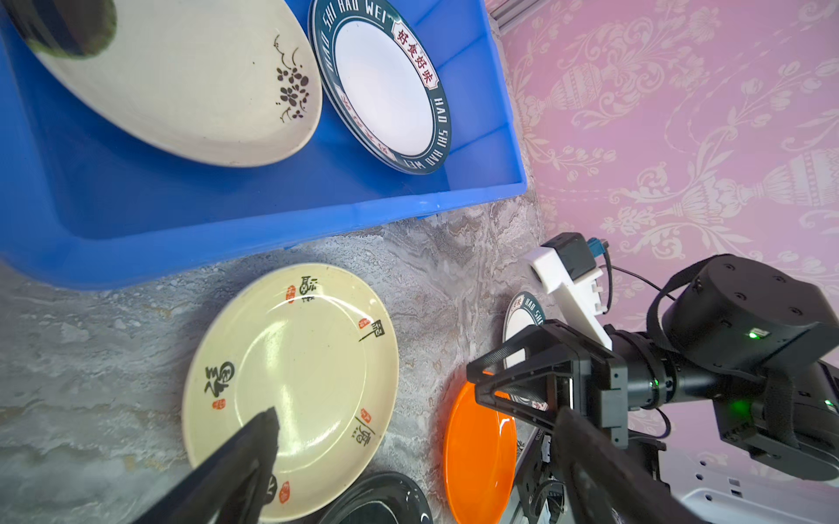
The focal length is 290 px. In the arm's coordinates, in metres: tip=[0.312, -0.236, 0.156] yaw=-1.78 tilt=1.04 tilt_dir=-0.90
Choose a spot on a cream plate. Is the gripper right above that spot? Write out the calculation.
Cream plate: at (298, 350)
Spot straight below the gripper: (248, 385)
Gap right in the picture: about 0.032 m
Gap up in the picture: about 0.020 m
Picture right, in the arm's axes = (cos(yaw), sin(yaw)) = (cos(-1.78), sin(-1.78)) = (-0.208, -0.978)
Picture up, in the arm's axes = (-sin(yaw), cos(yaw)) = (0.978, -0.208)
Move = gap right * picture right + gap up * picture up = 0.032 * (-0.208, -0.978) + 0.020 * (0.978, -0.208) = (0.013, -0.035) m
Goal = tip + move = (0.312, -0.236) + (0.013, -0.035) = (0.325, -0.271) m
Length of the move = sqrt(0.013^2 + (-0.035)^2) = 0.037 m
Lined up (within 0.02 m)? 0.037 >= 0.02, so no
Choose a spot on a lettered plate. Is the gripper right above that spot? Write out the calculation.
Lettered plate: at (383, 86)
Spot straight below the gripper: (248, 385)
Gap right in the picture: about 0.086 m
Gap up in the picture: about 0.264 m
Picture right, in the arm's axes = (cos(yaw), sin(yaw)) = (cos(-1.78), sin(-1.78)) = (-0.208, -0.978)
Picture up, in the arm's axes = (-sin(yaw), cos(yaw)) = (0.978, -0.208)
Move = gap right * picture right + gap up * picture up = 0.086 * (-0.208, -0.978) + 0.264 * (0.978, -0.208) = (0.240, -0.139) m
Goal = tip + move = (0.312, -0.236) + (0.240, -0.139) = (0.552, -0.375) m
Length of the move = sqrt(0.240^2 + (-0.139)^2) = 0.277 m
Lined up (within 0.02 m)? 0.277 >= 0.02, so no
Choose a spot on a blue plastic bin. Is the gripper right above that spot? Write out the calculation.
Blue plastic bin: at (115, 213)
Spot straight below the gripper: (248, 385)
Gap right in the picture: about -0.077 m
Gap up in the picture: about 0.086 m
Picture right, in the arm's axes = (cos(yaw), sin(yaw)) = (cos(-1.78), sin(-1.78)) = (-0.208, -0.978)
Picture up, in the arm's axes = (-sin(yaw), cos(yaw)) = (0.978, -0.208)
Move = gap right * picture right + gap up * picture up = -0.077 * (-0.208, -0.978) + 0.086 * (0.978, -0.208) = (0.100, 0.057) m
Goal = tip + move = (0.312, -0.236) + (0.100, 0.057) = (0.412, -0.179) m
Length of the move = sqrt(0.100^2 + 0.057^2) = 0.115 m
Lined up (within 0.02 m)? 0.115 >= 0.02, so no
